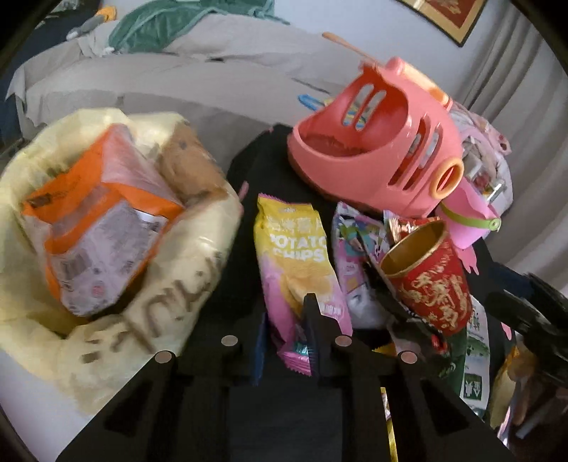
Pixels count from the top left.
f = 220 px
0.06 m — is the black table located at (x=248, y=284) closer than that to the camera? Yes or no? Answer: No
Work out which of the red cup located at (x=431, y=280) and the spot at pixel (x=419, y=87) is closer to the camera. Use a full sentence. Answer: From the camera's viewpoint, the closer of the red cup located at (x=431, y=280) and the spot at pixel (x=419, y=87) is the red cup located at (x=431, y=280).
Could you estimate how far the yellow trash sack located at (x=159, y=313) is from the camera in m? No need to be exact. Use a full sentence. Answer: The image puts the yellow trash sack located at (x=159, y=313) at a depth of 0.09 m.
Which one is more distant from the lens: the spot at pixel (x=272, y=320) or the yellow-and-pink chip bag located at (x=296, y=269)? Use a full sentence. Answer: Between the spot at pixel (x=272, y=320) and the yellow-and-pink chip bag located at (x=296, y=269), the greater distance from the camera belongs to the yellow-and-pink chip bag located at (x=296, y=269).
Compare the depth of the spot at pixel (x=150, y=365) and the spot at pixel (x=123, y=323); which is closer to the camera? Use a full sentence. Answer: Between the spot at pixel (x=150, y=365) and the spot at pixel (x=123, y=323), the one that comes first in depth is the spot at pixel (x=150, y=365).
